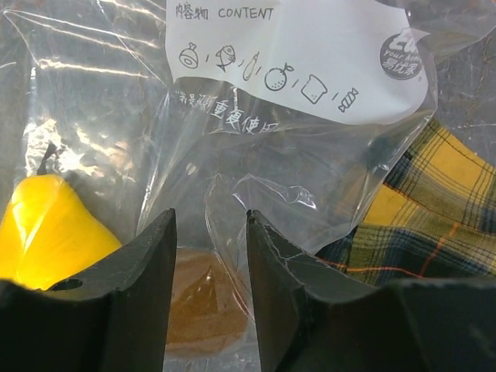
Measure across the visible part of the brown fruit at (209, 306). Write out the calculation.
Real size ≈ 5.4 cm
Opposite edges: (204, 355), (216, 256)
Size in pixels = √((216 − 204)² + (355 − 256)²) = 100 px
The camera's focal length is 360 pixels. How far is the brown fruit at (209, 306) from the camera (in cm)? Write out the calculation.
Distance = focal length × real size ÷ size in pixels = 360 × 5.4 ÷ 100 = 19.4 cm
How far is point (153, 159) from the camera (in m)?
0.221
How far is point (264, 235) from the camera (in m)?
0.111
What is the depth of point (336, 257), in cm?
23.8
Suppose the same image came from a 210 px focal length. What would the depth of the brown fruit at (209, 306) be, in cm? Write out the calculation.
Distance = focal length × real size ÷ size in pixels = 210 × 5.4 ÷ 100 = 11.3 cm
